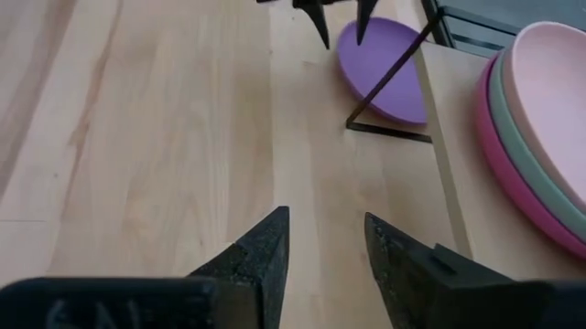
Horizontally in the photo, is the path from the purple plate at (367, 59) to the mint green plate at (548, 192) to the right or to the left?
1: right
2: left
Answer:
1: right
To be at the mint green plate at (548, 192), must the purple plate at (367, 59) go farther from the camera or closer to it?
1: farther
2: closer
Answer:
2: closer
To get the mint green plate at (548, 192) to the purple plate at (367, 59), which way does it have to go in the frame: down or up?
1: up
2: down
Answer:
1: up
